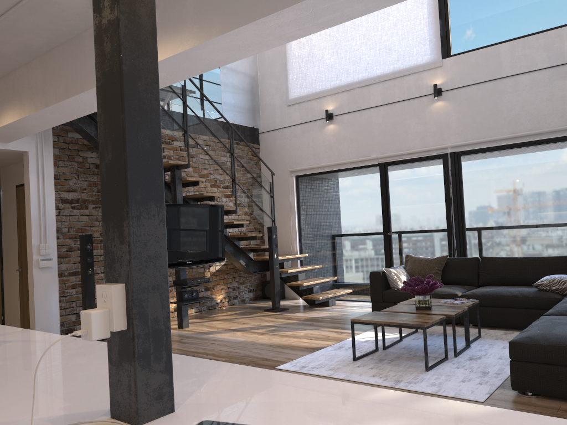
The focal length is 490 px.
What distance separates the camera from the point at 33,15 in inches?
131

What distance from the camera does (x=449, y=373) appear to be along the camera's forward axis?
358cm

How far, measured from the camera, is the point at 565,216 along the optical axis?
576cm

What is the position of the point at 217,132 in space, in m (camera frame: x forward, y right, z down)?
(6.42, -0.86, -1.15)

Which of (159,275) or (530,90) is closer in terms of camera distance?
(159,275)

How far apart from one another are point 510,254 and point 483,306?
1.37 m

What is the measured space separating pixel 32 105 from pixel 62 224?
1.91 m

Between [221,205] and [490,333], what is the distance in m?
3.49

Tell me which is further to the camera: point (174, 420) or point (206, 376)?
point (206, 376)

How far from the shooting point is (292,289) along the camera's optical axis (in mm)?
7494

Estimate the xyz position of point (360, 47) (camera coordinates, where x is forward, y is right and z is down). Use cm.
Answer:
(730, 115, -257)

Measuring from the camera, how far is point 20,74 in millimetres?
4286

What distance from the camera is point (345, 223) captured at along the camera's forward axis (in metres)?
7.58

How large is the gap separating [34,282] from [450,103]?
5539 mm

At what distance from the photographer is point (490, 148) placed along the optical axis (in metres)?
6.24

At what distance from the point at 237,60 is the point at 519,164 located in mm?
4342

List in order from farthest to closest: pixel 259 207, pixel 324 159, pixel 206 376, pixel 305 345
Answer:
1. pixel 324 159
2. pixel 259 207
3. pixel 305 345
4. pixel 206 376

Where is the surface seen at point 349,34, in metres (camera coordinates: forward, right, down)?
(7.41, 1.00, -2.81)

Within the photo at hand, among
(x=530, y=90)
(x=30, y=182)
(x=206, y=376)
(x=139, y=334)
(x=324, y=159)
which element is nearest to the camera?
(x=139, y=334)

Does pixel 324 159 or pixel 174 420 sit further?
pixel 324 159

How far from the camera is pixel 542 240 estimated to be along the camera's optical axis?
5912 mm

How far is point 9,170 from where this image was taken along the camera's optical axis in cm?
666

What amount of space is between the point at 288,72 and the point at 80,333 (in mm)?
7670
